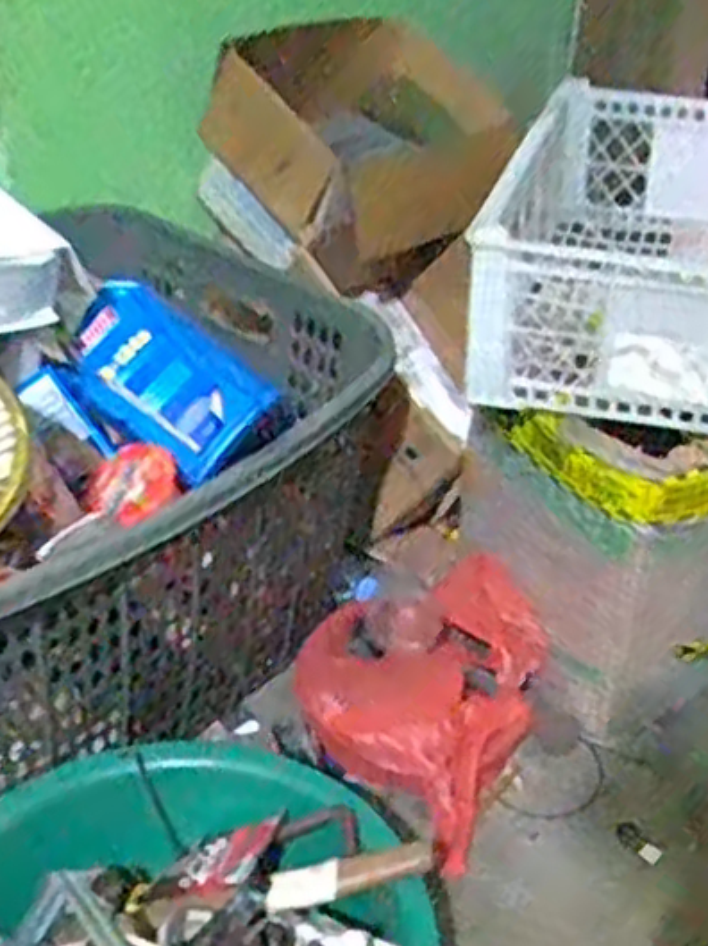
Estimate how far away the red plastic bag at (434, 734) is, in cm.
98.9
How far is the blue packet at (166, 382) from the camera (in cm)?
79.3
